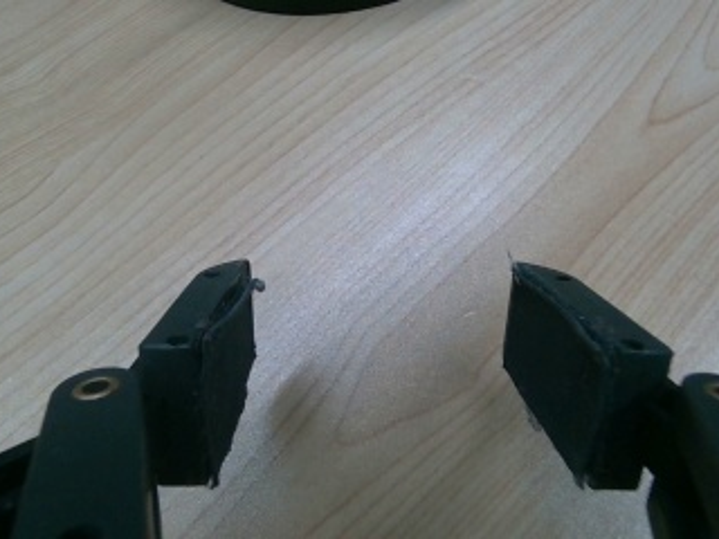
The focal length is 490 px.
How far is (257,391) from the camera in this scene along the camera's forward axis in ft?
0.38

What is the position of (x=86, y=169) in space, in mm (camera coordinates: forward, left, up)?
(155, 90, 33)

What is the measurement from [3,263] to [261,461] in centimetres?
10.0

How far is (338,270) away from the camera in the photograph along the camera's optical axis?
0.13 metres

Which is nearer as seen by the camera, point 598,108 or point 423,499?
point 423,499

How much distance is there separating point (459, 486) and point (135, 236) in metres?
0.11

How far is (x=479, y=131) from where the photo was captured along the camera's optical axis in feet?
0.50

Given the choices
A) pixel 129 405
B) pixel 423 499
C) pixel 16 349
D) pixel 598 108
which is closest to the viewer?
pixel 129 405

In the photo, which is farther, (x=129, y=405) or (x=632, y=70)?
(x=632, y=70)

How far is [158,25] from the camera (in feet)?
0.62

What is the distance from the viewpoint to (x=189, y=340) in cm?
7.0

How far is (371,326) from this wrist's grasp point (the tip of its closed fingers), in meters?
0.01

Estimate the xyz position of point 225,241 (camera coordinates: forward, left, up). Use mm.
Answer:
(138, 38, 8)

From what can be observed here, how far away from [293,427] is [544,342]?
0.194 feet

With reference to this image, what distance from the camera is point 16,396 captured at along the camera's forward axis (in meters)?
0.12

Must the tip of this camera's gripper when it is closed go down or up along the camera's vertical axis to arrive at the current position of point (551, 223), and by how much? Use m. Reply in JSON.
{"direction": "up", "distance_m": 0.020}

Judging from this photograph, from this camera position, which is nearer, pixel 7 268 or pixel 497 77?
pixel 7 268

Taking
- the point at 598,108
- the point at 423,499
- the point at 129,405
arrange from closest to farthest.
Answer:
the point at 129,405 < the point at 423,499 < the point at 598,108

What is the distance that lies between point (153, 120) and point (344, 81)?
2.64 inches

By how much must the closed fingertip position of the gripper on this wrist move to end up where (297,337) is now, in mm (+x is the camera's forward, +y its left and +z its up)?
(9, 19, -10)

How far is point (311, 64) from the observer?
17.2 cm

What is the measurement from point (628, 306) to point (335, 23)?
0.14 meters

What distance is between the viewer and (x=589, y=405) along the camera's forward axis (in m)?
0.07

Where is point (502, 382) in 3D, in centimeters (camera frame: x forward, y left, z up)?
(11.4, -3.3, -2.6)

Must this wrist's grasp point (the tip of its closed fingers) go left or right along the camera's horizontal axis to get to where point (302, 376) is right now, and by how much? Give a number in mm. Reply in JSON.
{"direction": "left", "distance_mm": 18}

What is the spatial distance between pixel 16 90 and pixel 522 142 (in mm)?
184

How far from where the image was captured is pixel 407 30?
17.7cm
